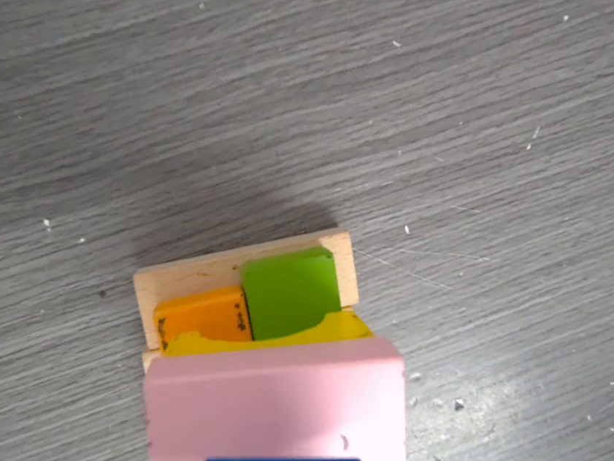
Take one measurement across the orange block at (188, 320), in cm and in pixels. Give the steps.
True span ≈ 2.8 cm
Opposite edges: (156, 325), (247, 312)
Span in pixels = sqrt((247 - 156)^2 + (325 - 312)^2) = 92 px
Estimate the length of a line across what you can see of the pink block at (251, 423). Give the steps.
True span ≈ 5.9 cm
Opposite edges: (147, 433), (404, 409)
Span in pixels = sqrt((404 - 147)^2 + (433 - 409)^2) = 258 px
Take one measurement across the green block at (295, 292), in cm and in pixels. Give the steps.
True span ≈ 2.9 cm
Opposite edges: (246, 303), (337, 284)
Span in pixels = sqrt((337 - 246)^2 + (303 - 284)^2) = 93 px
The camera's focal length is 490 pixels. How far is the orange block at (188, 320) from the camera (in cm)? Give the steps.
Distance = focal length * true span / span in pixels = 490 * 2.8 / 92 = 14.9 cm
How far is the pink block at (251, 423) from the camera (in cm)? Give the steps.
Distance = focal length * true span / span in pixels = 490 * 5.9 / 258 = 11.2 cm
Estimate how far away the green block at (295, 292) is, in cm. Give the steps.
Distance = focal length * true span / span in pixels = 490 * 2.9 / 93 = 15.3 cm
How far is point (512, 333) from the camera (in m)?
0.197
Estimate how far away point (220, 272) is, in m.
0.165
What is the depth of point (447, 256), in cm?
18.9
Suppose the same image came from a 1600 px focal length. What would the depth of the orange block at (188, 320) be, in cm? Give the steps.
Distance = focal length * true span / span in pixels = 1600 * 2.8 / 92 = 48.7 cm
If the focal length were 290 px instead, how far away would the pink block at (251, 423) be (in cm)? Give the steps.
Distance = focal length * true span / span in pixels = 290 * 5.9 / 258 = 6.6 cm
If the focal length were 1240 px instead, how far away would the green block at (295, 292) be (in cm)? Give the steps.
Distance = focal length * true span / span in pixels = 1240 * 2.9 / 93 = 38.7 cm
